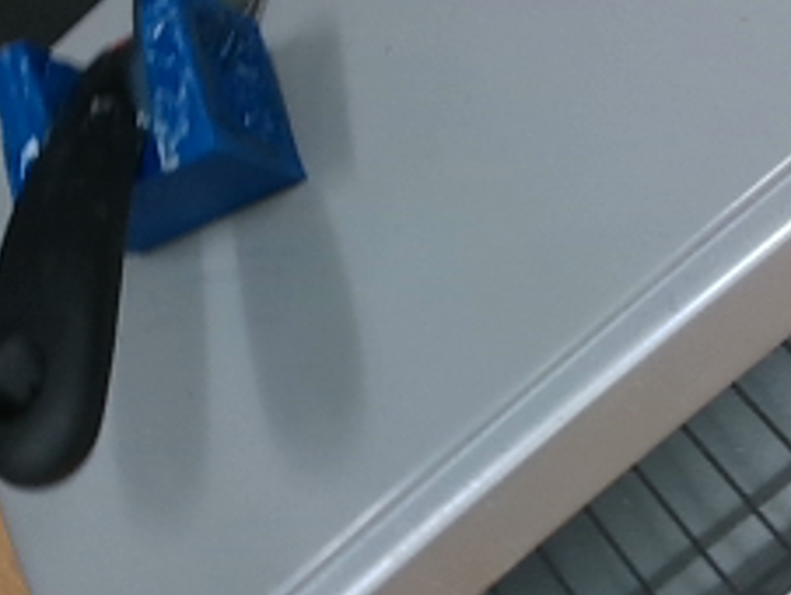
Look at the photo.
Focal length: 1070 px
For my lab report, what is the width of the black handle seen at (x=57, y=281)?
Options: 4 cm | 2 cm
Answer:
2 cm
